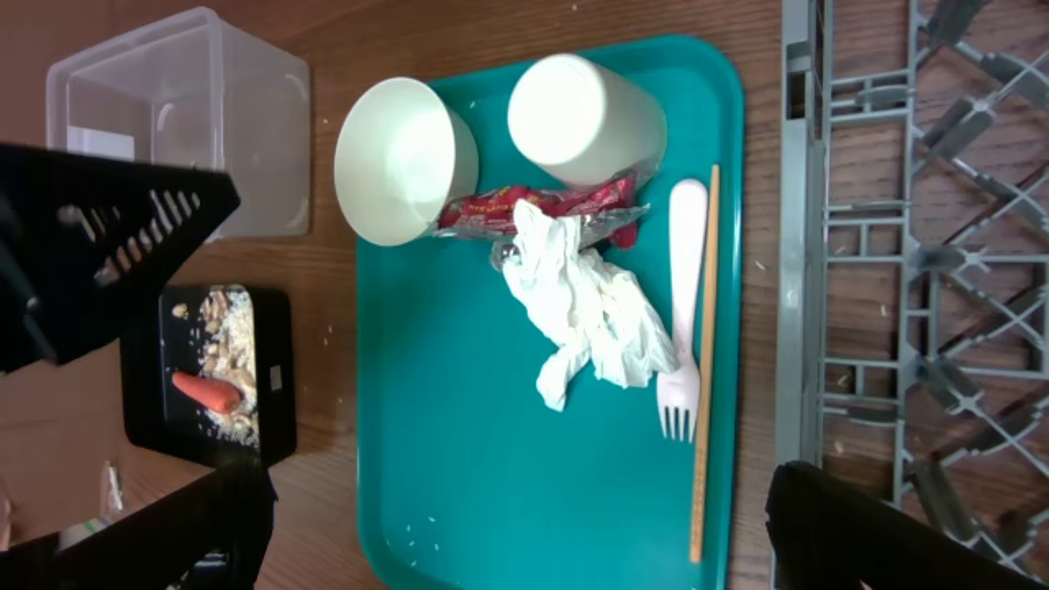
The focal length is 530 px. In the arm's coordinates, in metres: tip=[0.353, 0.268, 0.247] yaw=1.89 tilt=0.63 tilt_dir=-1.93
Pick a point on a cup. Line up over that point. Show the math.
Cup: pixel (585, 112)
Going straight down, the gripper lands at: (729, 335)
Error right in the image ~ -0.061 m
Error up in the image ~ 0.117 m
Image right, in the arm's axes = (cos(yaw), sin(yaw)) = (cos(1.89), sin(1.89)) = (-0.314, 0.949)
Image up, in the arm's axes = (-sin(yaw), cos(yaw)) = (-0.949, -0.314)
Move = error right * image right + error up * image up = -0.061 * (-0.314, 0.949) + 0.117 * (-0.949, -0.314) = (-0.092, -0.095) m
New position = tip + move = (0.353, 0.268) + (-0.092, -0.095) = (0.261, 0.173) m
Distance to move = sqrt((-0.092)**2 + (-0.095)**2) = 0.132 m
Lined up before moving (within 0.02 m)? 0.132 >= 0.02, so no
